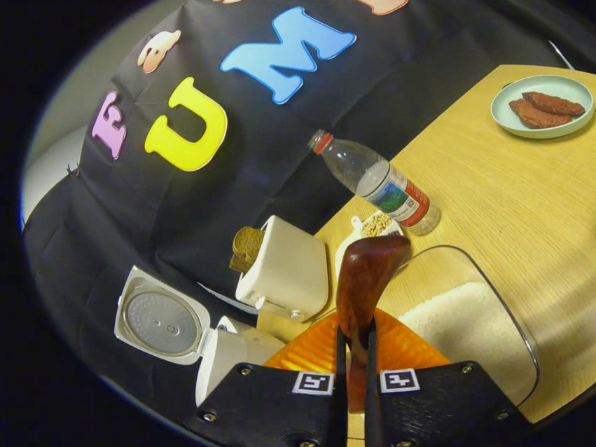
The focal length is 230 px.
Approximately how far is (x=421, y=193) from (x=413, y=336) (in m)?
0.247

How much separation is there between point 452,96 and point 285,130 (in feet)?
1.683

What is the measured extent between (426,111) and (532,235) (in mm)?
528

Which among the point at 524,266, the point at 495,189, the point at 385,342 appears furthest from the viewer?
the point at 495,189

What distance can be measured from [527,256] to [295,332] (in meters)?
0.475

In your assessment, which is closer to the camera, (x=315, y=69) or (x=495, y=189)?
(x=495, y=189)

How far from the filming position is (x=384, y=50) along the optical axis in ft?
1.353

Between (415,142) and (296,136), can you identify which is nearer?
(415,142)

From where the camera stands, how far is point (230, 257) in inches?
36.53

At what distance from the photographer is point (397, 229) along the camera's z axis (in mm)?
353

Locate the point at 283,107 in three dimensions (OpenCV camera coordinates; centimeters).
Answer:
(-6.1, -37.6, 58.0)

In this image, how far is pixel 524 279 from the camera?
0.133 meters

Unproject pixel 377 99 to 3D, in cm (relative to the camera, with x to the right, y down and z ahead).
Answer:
(19.6, -38.9, 50.7)

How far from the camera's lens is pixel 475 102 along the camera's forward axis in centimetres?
33.4

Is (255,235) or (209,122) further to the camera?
(209,122)

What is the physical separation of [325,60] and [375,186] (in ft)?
1.694

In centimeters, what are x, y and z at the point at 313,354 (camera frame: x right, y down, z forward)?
(0.3, 7.0, 9.1)

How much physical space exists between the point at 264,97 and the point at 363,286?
2.191 ft

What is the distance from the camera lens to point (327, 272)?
0.479 m

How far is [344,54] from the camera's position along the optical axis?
17.75 inches

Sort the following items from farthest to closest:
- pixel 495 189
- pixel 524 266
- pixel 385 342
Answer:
1. pixel 495 189
2. pixel 524 266
3. pixel 385 342

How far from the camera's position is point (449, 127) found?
15.28 inches

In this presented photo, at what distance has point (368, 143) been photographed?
0.588 meters
